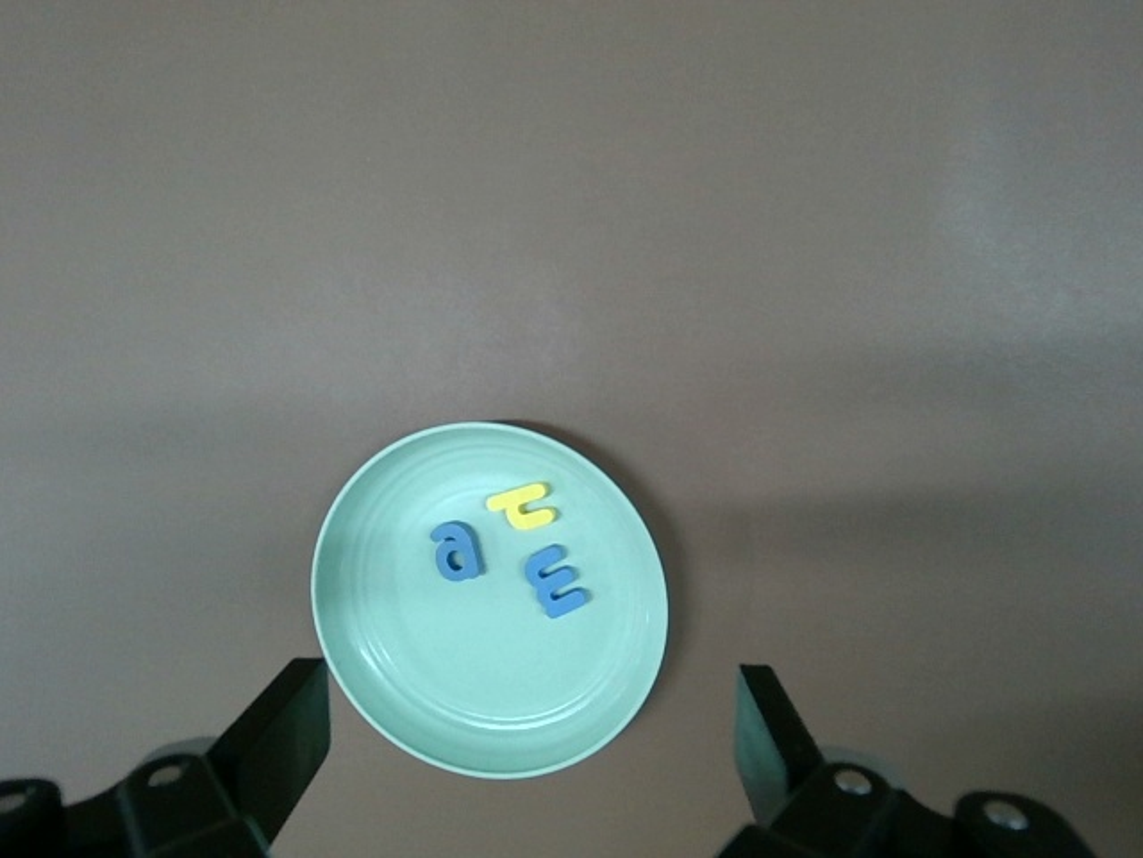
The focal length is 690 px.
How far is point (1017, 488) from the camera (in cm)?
35.0
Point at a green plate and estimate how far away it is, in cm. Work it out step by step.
Location: (490, 687)
Edges: (313, 600), (665, 600)
Apparent size = 665 - 313 = 352 px
True size ~ 19.7 cm
Depth = focal length * true size / apparent size = 690 * 19.7 / 352 = 38.6 cm
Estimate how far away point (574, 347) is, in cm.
37.6
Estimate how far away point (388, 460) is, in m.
0.377
